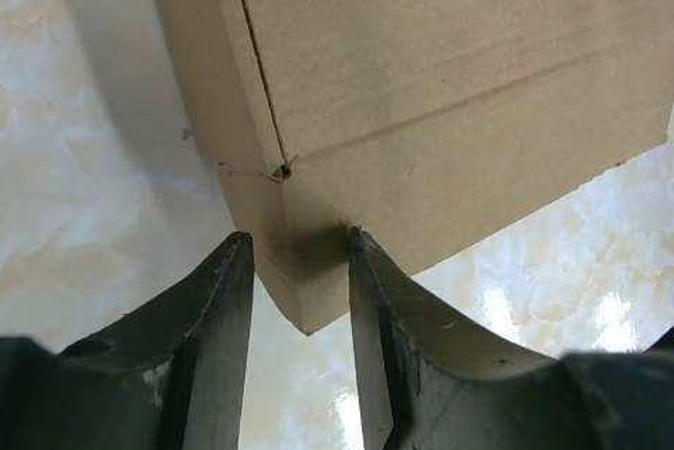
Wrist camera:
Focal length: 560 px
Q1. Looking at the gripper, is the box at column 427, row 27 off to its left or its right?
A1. right

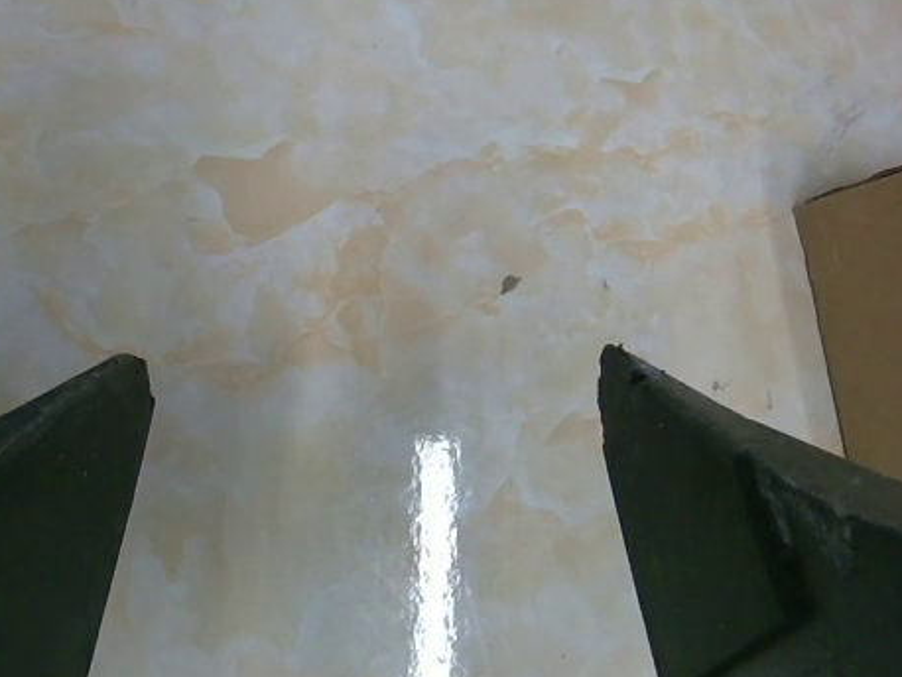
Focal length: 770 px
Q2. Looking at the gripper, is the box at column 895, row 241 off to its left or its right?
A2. right

